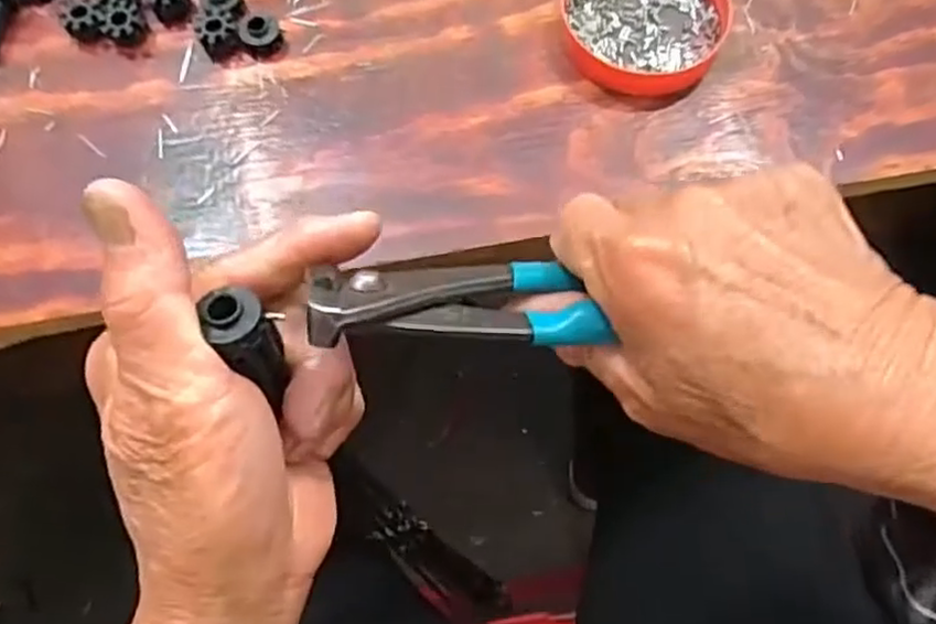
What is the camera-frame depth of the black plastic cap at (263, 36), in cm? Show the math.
Edge pixels: (237, 36), (283, 36)
Physical span across the line of sight ≈ 2.2 cm
Span in the image = 283 - 237 = 46 px
Focal length ≈ 750 px
Depth = focal length · physical span / span in the image = 750 · 2.2 / 46 = 35.9 cm
